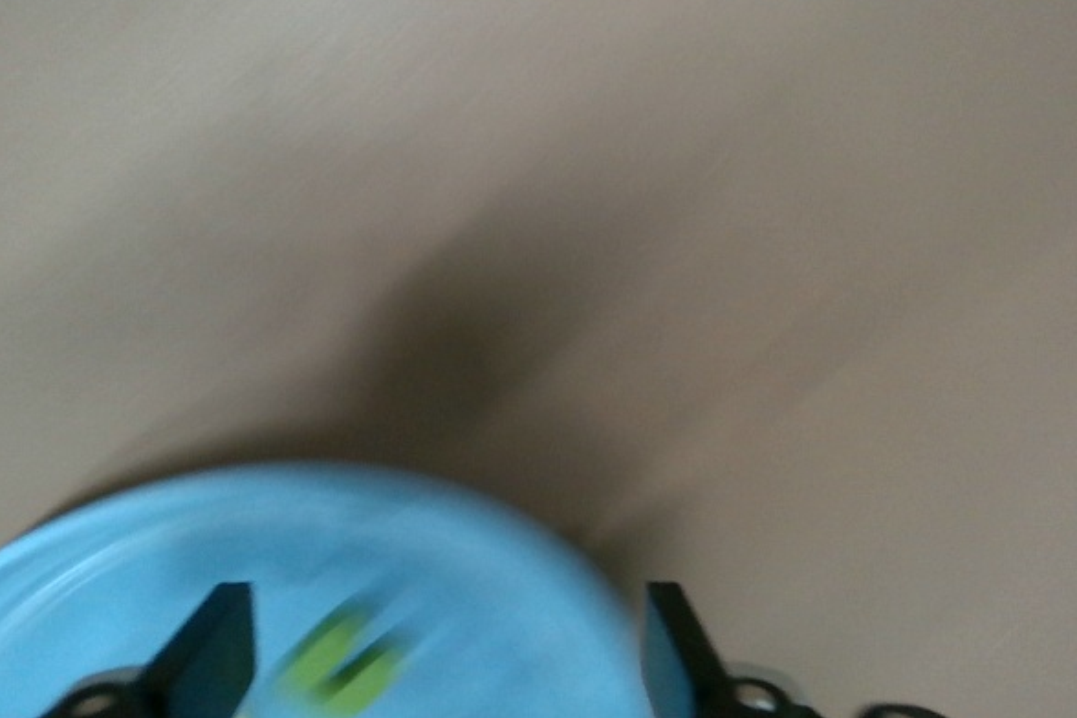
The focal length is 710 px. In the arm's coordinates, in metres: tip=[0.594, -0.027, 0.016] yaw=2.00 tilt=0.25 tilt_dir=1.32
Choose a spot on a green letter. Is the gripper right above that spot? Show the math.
Green letter: at (345, 669)
Spot straight below the gripper: (444, 568)
Gap right in the picture ≈ -0.027 m
Gap up in the picture ≈ -0.027 m
Picture right, in the arm's axes = (cos(yaw), sin(yaw)) = (cos(2.00), sin(2.00)) = (-0.416, 0.909)
Picture up, in the arm's axes = (-sin(yaw), cos(yaw)) = (-0.909, -0.416)
Move = gap right * picture right + gap up * picture up = -0.027 * (-0.416, 0.909) + (-0.027) * (-0.909, -0.416) = (0.036, -0.013) m
Goal = tip + move = (0.594, -0.027) + (0.036, -0.013) = (0.630, -0.040) m
Length of the move = sqrt(0.036^2 + (-0.013)^2) = 0.038 m
Lined up (within 0.02 m)? 0.038 >= 0.02, so no
